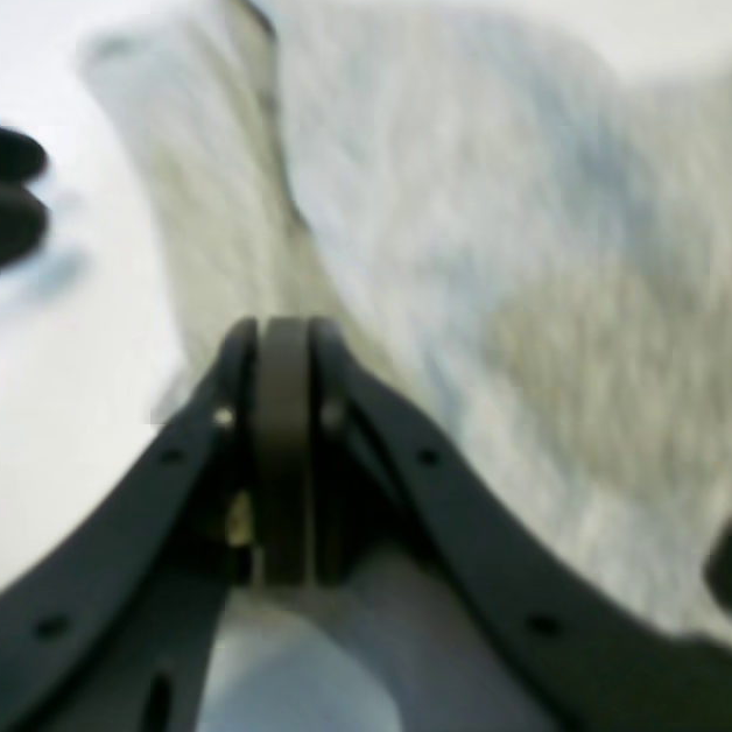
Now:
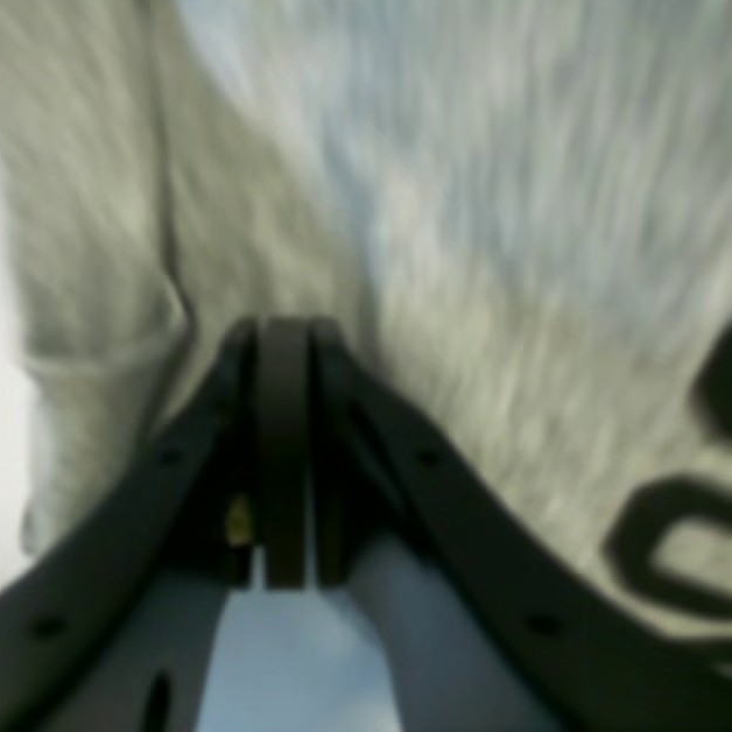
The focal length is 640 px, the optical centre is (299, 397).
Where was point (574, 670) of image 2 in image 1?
on the gripper
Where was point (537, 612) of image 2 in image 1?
on the gripper
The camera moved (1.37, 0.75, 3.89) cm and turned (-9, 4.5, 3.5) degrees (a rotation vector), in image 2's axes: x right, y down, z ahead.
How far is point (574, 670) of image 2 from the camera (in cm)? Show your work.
Match in image 1: it moves with the camera, so can't triangulate
Depth by eye: about 5.2 cm
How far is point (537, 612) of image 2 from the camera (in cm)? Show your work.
Match in image 1: it moves with the camera, so can't triangulate
Depth by eye: about 5.8 cm
